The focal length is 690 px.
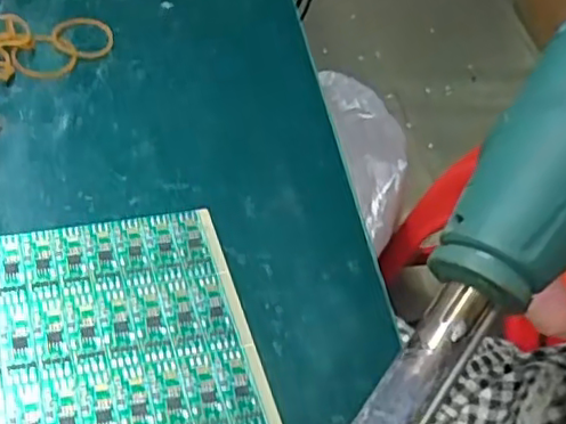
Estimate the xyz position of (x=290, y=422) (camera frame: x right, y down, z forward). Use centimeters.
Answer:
(0.2, 7.2, 23.4)

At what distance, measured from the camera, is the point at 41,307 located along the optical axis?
238 millimetres

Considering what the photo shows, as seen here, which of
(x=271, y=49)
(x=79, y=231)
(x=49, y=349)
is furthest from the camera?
(x=271, y=49)

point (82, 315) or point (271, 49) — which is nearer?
point (82, 315)

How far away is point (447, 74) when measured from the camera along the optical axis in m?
1.76

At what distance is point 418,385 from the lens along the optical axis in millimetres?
183

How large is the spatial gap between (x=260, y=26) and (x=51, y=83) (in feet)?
0.41

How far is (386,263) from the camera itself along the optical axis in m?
0.94

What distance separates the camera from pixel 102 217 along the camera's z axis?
0.27m

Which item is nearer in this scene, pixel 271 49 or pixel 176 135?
pixel 176 135

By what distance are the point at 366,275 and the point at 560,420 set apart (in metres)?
0.12

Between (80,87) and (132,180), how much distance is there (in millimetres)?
67

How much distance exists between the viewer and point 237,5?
39.2cm

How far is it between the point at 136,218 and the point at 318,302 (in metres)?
0.08

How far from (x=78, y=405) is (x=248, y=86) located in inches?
7.48

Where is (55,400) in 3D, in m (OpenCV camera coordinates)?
(-0.075, 0.063, 0.216)

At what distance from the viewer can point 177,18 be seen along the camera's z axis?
0.37m

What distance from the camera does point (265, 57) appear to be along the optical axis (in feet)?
1.20

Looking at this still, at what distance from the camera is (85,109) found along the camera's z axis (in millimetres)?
312

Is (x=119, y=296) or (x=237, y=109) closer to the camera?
(x=119, y=296)

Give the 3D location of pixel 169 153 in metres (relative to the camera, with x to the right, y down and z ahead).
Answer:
(-0.051, -0.026, 0.306)

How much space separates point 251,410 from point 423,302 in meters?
0.90

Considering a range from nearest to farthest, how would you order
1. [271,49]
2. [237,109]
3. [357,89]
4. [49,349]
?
[49,349], [237,109], [271,49], [357,89]
